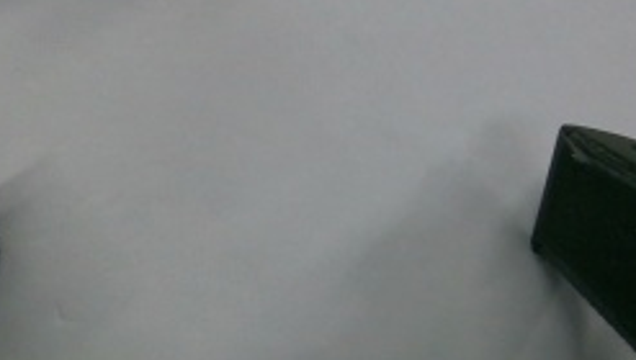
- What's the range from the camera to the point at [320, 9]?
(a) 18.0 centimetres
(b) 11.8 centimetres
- (b) 11.8 centimetres
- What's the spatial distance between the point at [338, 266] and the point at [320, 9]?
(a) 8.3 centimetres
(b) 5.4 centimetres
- (b) 5.4 centimetres
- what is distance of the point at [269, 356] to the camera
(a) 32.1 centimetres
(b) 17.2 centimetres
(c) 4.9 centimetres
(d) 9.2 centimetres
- (d) 9.2 centimetres
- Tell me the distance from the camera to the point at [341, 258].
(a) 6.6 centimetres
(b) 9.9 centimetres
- (b) 9.9 centimetres
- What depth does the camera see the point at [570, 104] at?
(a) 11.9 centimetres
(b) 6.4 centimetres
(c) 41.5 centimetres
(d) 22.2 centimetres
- (a) 11.9 centimetres
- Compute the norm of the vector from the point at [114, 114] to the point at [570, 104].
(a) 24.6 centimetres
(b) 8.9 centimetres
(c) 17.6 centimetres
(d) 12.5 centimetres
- (b) 8.9 centimetres
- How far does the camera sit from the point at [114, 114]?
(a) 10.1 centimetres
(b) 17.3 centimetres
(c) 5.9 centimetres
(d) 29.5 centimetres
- (a) 10.1 centimetres
